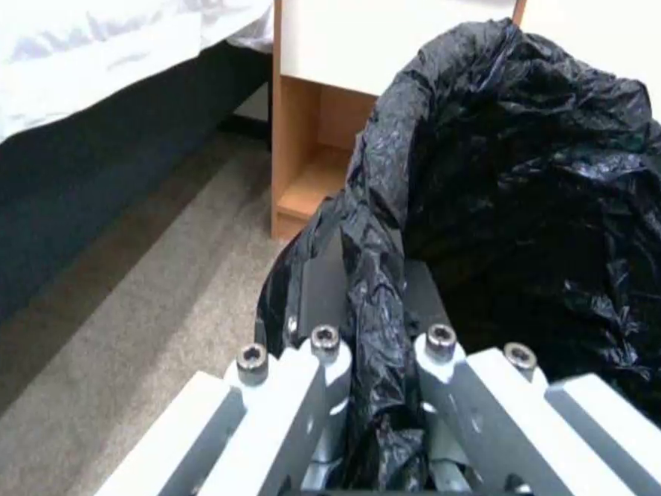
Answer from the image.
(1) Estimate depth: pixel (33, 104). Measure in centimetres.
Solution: Its depth is about 29.4 centimetres.
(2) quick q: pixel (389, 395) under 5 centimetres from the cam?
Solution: no
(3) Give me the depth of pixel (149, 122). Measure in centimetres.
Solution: That's 50.3 centimetres.
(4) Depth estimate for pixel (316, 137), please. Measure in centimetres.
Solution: About 99.9 centimetres.
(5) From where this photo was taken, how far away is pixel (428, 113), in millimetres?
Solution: Looks like 143 millimetres.
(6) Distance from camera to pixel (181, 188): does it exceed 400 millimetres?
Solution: yes
